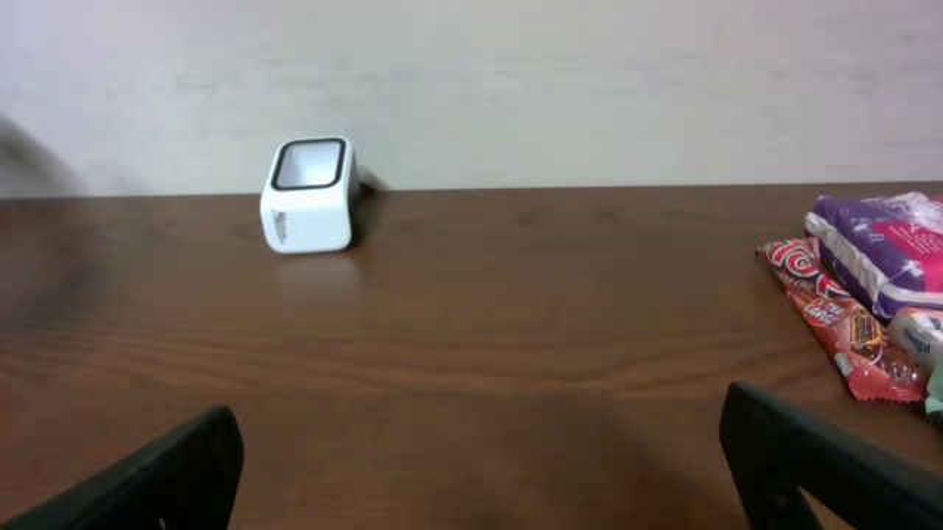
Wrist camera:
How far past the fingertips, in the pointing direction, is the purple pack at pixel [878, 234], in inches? 10.2in more.
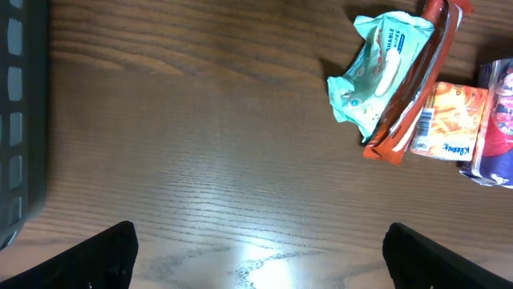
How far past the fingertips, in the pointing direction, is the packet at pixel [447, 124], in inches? 6.5in more.
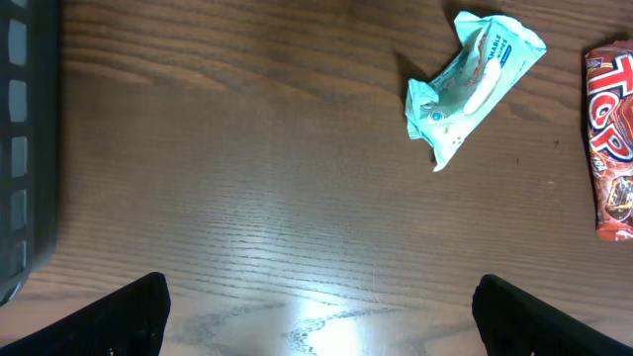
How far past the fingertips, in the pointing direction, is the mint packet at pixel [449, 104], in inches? 6.7in more.
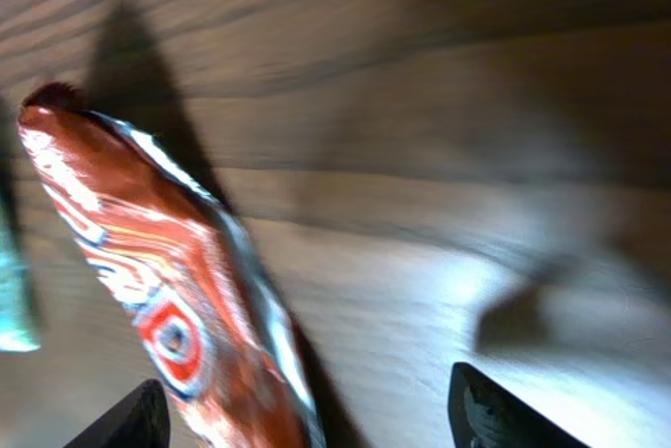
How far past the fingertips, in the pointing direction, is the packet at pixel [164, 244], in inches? 1.7in more.
